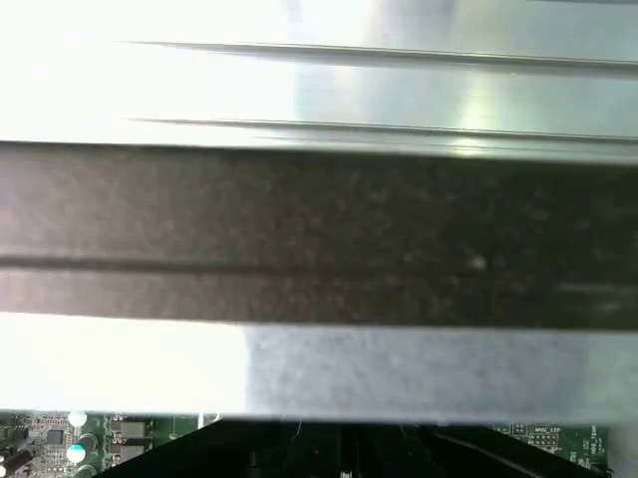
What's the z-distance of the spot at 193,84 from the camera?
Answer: Around 9.4 inches.
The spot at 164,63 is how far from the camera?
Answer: Around 9.4 inches.
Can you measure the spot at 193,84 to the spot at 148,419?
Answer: Around 7.4 inches.
